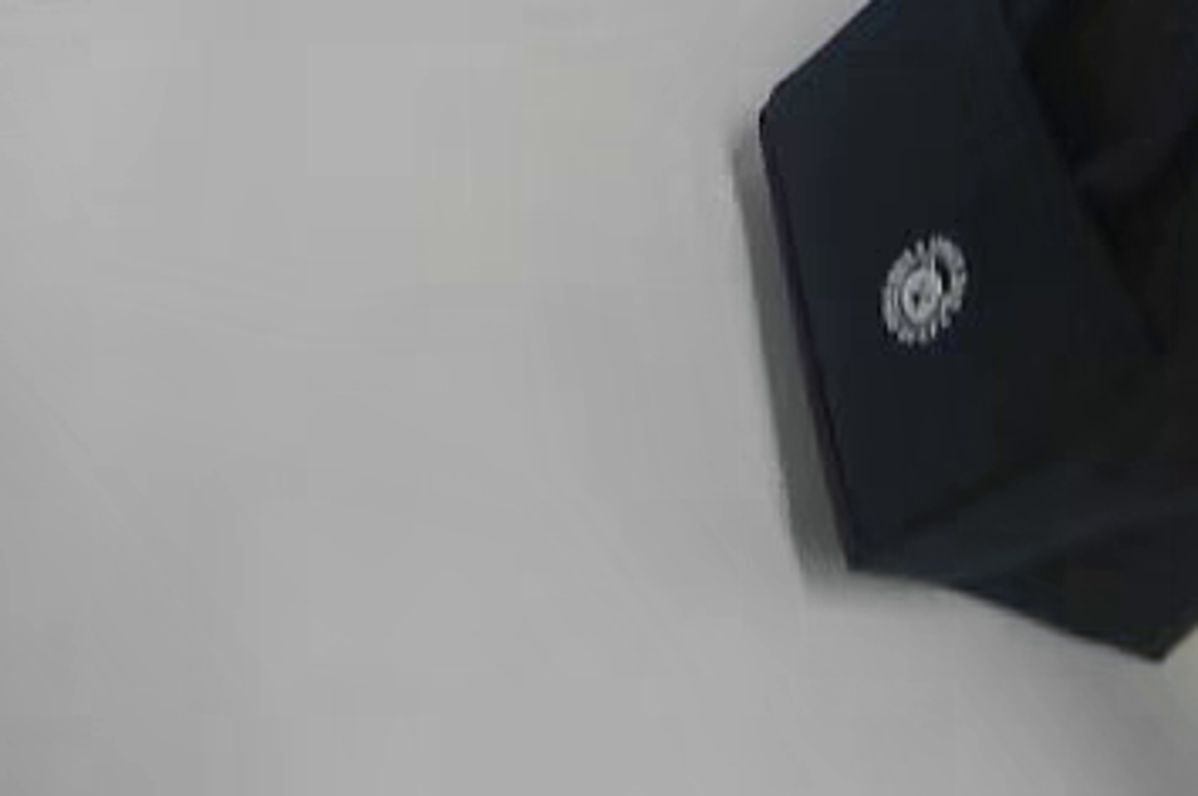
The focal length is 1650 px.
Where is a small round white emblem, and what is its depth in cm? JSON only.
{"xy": [926, 285], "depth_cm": 53.7}
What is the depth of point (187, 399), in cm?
61.0
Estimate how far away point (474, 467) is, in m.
0.59
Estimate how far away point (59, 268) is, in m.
0.65
